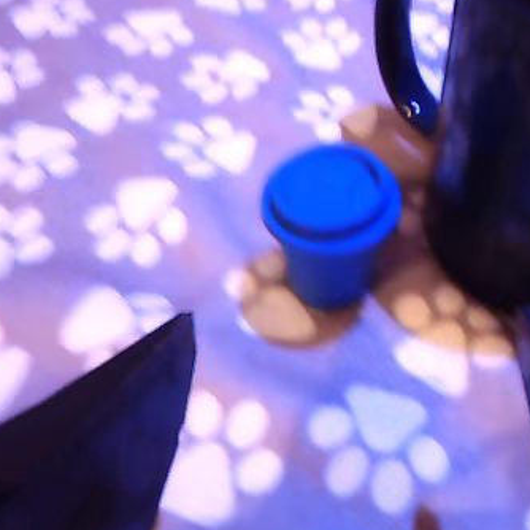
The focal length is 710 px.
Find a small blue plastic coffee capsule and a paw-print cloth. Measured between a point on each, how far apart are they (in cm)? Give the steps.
Small blue plastic coffee capsule: at (330, 199), depth ≈ 18.2 cm
Paw-print cloth: at (45, 162), depth ≈ 24.5 cm
Gap in the image plane ≈ 9.7 cm
Depth gap = 24.5 - 18.2 = 6.3 cm
Straight-line distance = sqrt(gap in the image plane^2 + depth gap^2) = sqrt(9.7^2 + 6.3^2) = 11.6 cm
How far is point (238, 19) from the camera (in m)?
0.307
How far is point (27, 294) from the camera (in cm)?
20.7
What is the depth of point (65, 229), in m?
0.224
